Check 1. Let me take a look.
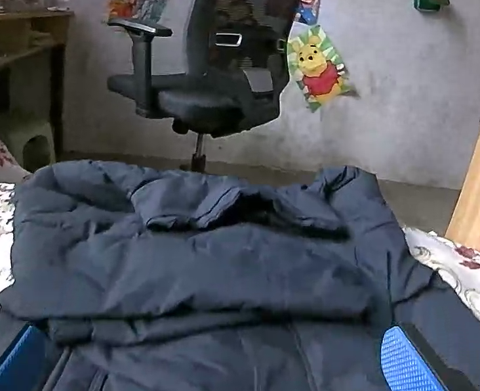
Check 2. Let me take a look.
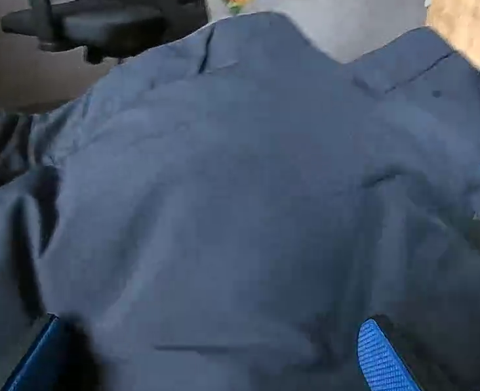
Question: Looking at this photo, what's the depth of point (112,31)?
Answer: around 31.3 inches

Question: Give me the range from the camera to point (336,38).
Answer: around 78.4 inches

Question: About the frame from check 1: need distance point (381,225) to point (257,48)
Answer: around 30.0 inches

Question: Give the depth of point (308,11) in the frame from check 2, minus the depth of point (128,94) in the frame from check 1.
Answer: 27.5 inches

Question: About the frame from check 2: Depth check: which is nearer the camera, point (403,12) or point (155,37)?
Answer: point (155,37)

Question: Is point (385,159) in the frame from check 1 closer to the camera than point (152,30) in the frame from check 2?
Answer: no

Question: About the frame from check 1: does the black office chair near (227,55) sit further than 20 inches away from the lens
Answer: yes

